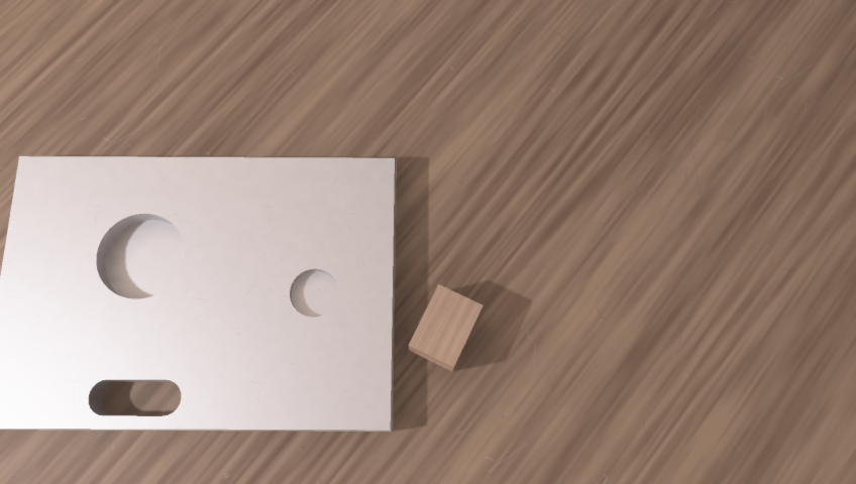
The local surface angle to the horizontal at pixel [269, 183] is 0°.
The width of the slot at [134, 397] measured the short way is 16 millimeters.
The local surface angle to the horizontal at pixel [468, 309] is 0°.
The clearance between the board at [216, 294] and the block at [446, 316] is 7 millimeters.
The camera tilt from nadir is 15°.
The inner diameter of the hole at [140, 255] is 41 millimeters.
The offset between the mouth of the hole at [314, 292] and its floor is 5 millimeters.
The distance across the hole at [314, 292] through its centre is 22 millimeters.
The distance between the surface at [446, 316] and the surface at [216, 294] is 105 millimeters.
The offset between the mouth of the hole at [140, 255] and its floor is 10 millimeters.
